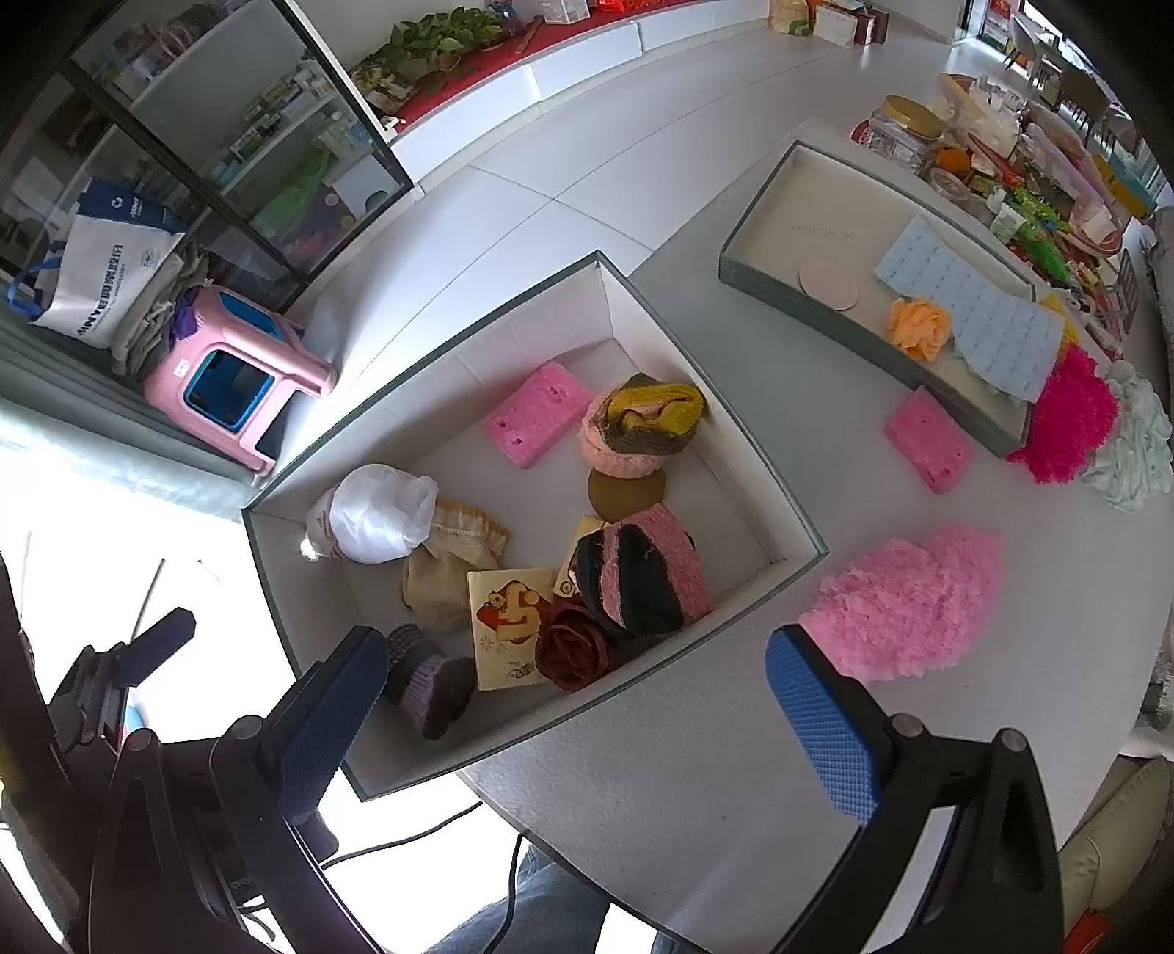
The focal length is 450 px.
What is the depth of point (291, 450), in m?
1.003
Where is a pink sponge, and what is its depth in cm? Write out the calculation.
Location: (532, 419)
Edges: (500, 449), (575, 377)
Span in the image = √((575 - 500)² + (449 - 377)²) = 104 px
Real span ≈ 6.7 cm
Distance from the camera = focal length × real span / span in the image = 450 × 6.7 / 104 = 29.0 cm
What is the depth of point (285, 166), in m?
0.739
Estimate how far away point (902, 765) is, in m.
0.053
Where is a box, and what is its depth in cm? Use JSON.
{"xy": [821, 203], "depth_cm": 29.6}
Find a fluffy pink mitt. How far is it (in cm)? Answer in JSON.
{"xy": [902, 610], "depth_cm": 18.7}
